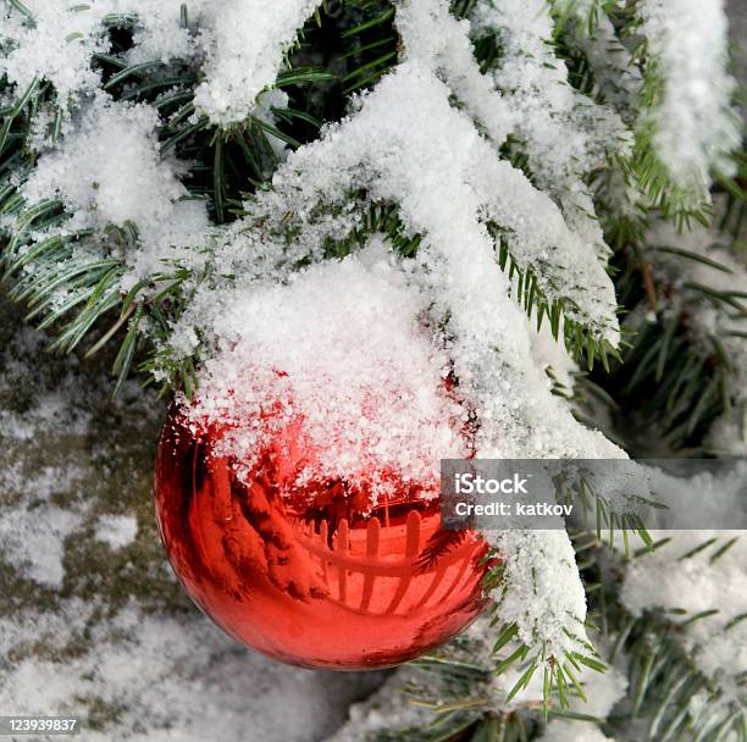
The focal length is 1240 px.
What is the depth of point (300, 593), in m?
0.256
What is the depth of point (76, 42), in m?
0.261
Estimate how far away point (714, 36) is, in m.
0.209
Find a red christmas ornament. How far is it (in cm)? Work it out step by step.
Pixel: (311, 554)
Opposite edges: (155, 491), (470, 620)
Span in the image = sqrt((470 - 155)**2 + (620 - 491)**2) = 340 px
Actual span ~ 7.0 cm
Distance from the camera = focal length * actual span / span in the image = 1240 * 7.0 / 340 = 25.5 cm
